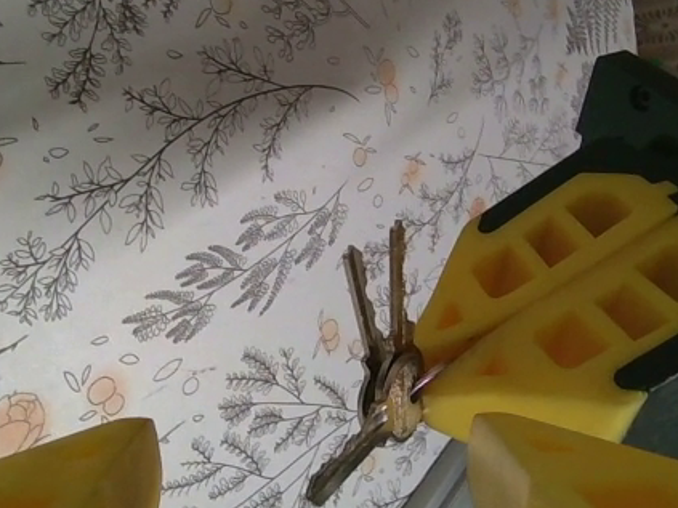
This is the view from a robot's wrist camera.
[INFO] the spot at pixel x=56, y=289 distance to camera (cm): 17.0
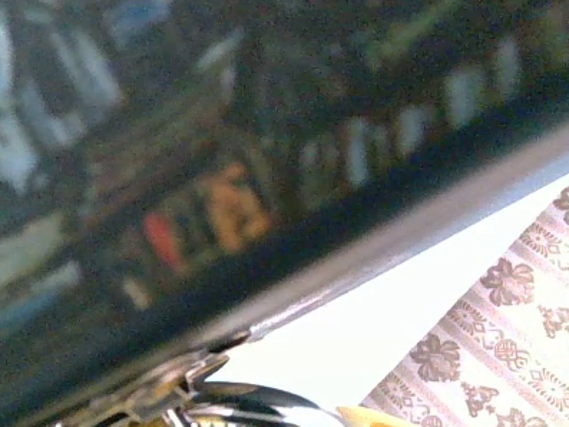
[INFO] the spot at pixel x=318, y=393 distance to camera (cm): 60.8
